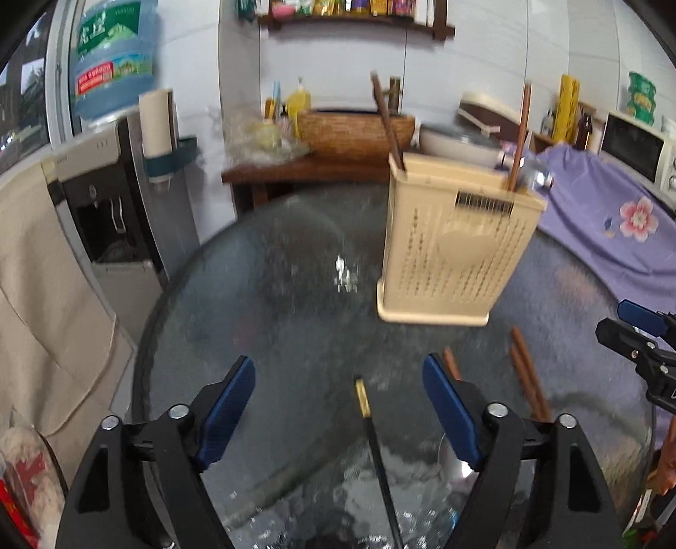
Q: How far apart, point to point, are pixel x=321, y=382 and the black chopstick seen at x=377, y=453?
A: 0.082 m
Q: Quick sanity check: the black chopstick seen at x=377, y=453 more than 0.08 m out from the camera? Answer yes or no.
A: yes
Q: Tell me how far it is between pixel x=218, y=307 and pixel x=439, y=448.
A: 0.274 m
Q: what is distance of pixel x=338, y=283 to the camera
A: 0.331 m
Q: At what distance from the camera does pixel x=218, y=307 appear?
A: 0.293 m
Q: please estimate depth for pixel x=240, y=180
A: 0.713 m
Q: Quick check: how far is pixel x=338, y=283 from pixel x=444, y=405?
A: 0.255 m
